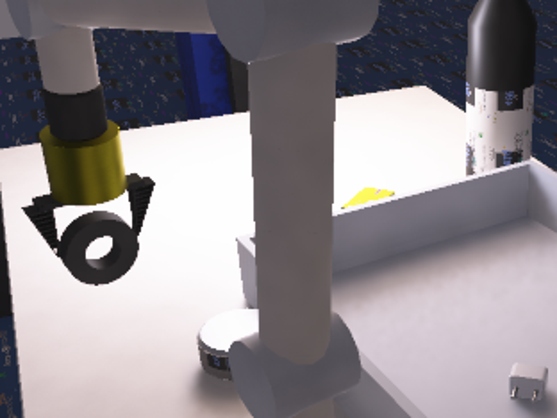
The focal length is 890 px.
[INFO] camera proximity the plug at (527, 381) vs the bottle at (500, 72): the plug
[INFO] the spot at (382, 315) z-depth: 945 mm
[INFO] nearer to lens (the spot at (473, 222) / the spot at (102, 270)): the spot at (102, 270)
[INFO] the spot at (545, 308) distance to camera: 925 mm
